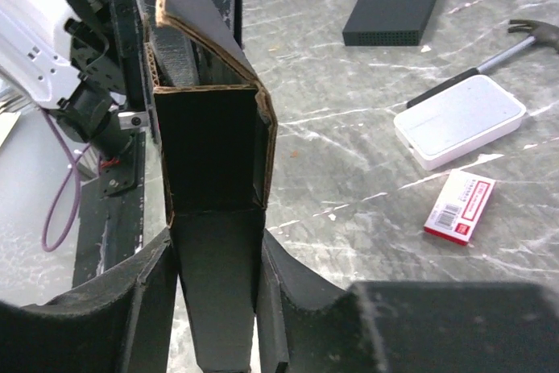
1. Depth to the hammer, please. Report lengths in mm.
roughly 375 millimeters
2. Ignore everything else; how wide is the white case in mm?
roughly 74 millimeters
